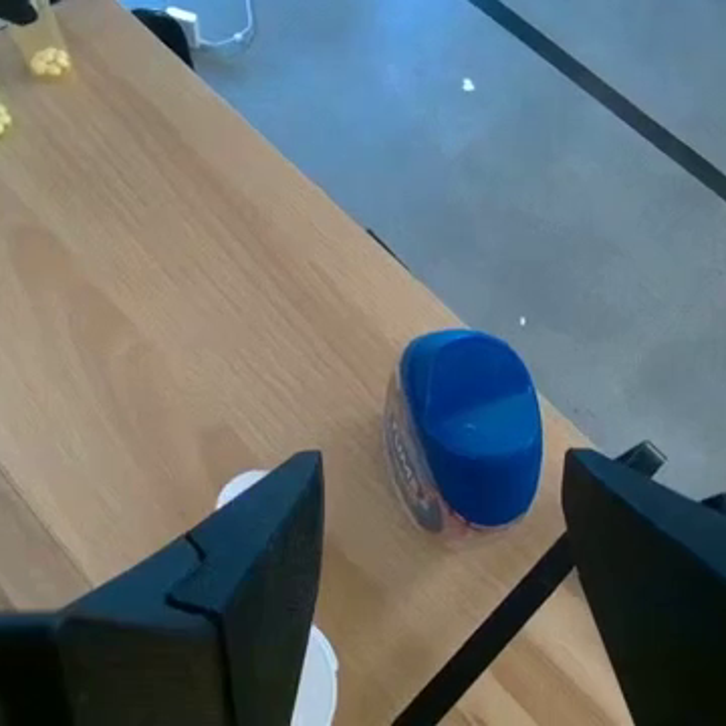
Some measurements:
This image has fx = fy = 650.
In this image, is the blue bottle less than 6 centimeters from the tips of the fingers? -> no
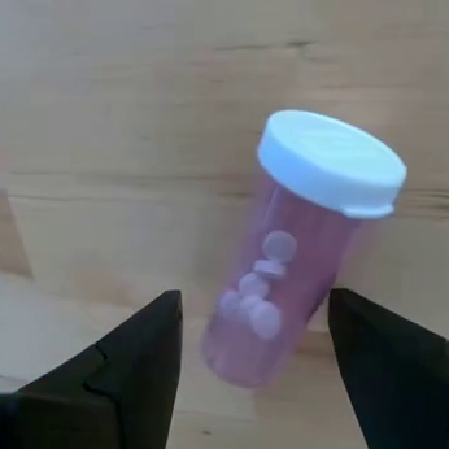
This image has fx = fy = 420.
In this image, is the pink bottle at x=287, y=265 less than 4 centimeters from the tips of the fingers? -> yes
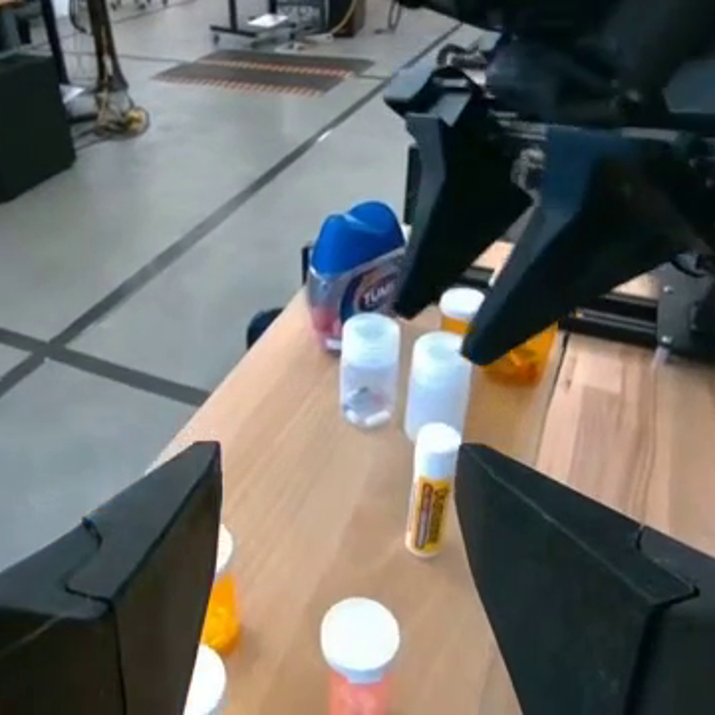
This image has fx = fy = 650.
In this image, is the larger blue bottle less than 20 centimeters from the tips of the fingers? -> no
